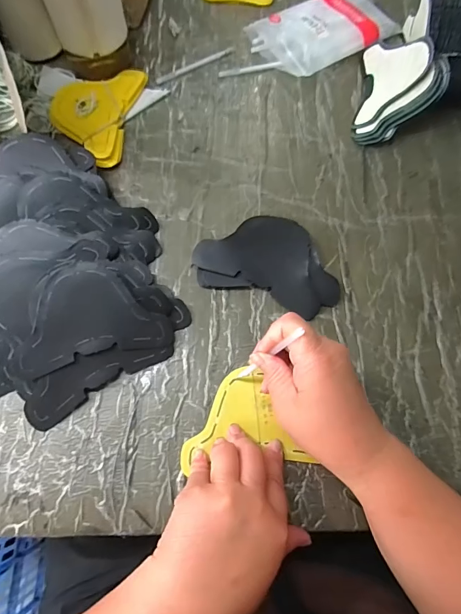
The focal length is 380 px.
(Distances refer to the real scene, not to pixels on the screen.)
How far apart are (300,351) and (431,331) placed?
0.594 feet

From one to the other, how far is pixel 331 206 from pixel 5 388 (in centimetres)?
37.2

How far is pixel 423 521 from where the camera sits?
249 mm

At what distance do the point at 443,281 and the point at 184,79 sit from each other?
0.388 m

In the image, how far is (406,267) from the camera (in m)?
0.403

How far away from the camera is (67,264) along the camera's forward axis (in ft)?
1.150

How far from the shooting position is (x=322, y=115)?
1.535ft

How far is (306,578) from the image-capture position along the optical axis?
1.104ft

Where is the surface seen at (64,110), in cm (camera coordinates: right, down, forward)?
(-19.2, -22.7, 44.9)

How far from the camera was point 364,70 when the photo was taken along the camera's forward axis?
491 mm

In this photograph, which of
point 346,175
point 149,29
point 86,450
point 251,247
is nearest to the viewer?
point 86,450

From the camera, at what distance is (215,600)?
0.233 meters

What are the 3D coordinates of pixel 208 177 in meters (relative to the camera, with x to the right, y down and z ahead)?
(-0.025, -0.146, 0.434)

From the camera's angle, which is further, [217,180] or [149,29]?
[149,29]

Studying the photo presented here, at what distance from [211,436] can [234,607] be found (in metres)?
0.124

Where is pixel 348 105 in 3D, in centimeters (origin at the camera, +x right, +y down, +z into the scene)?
(14.5, -24.7, 47.3)

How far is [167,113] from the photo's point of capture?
46.3cm

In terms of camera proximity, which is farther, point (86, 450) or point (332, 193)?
point (332, 193)

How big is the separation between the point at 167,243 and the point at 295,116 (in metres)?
0.226

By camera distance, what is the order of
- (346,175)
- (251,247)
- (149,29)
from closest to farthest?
(251,247) → (346,175) → (149,29)

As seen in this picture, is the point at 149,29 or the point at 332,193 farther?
the point at 149,29

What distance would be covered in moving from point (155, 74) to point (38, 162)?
19.8 cm

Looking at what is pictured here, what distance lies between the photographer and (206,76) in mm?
485
